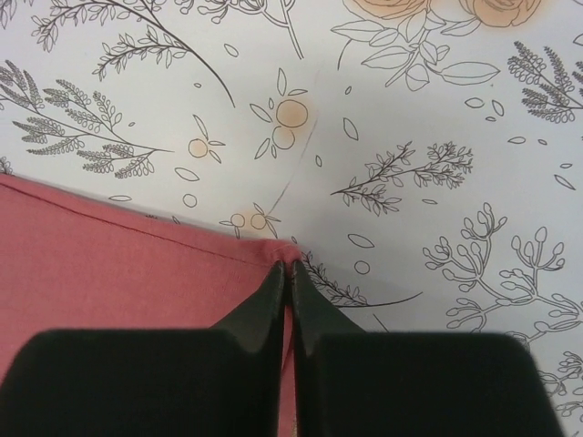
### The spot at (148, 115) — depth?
I'd say 0.152 m.

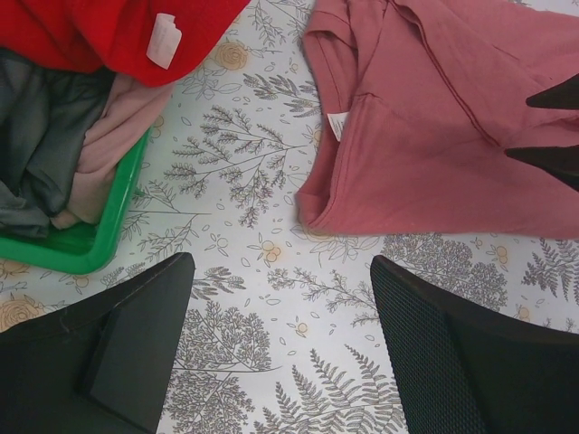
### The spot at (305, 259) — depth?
I'd say 0.295 m.

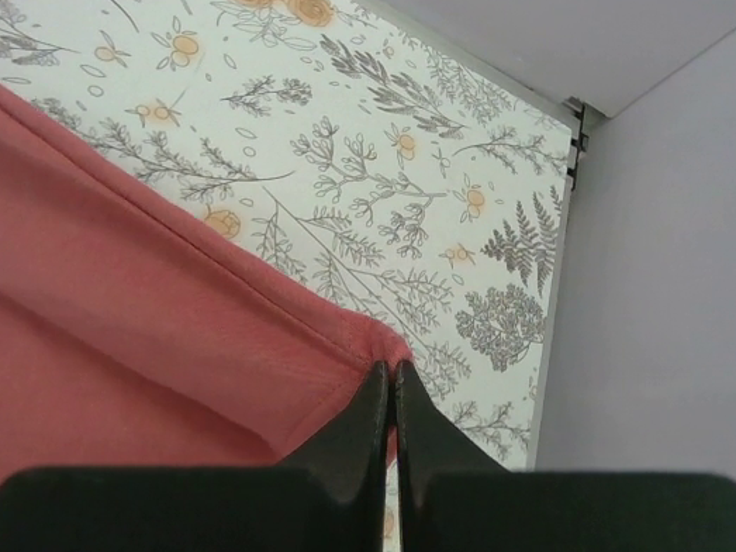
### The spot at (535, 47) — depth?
I'd say 0.415 m.

